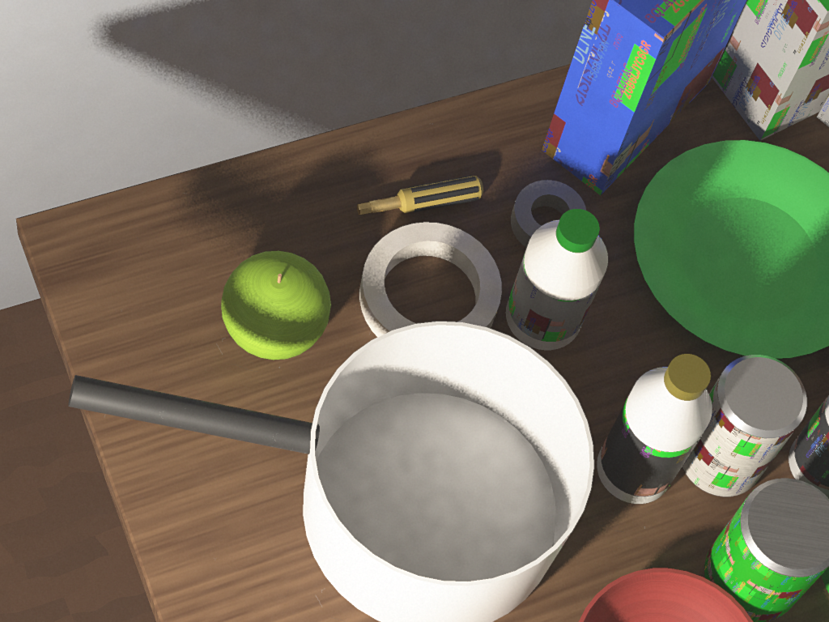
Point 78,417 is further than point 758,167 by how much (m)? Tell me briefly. Estimated 0.59 m.
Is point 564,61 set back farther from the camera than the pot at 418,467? yep
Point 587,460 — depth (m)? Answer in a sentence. The depth is 1.37 m.
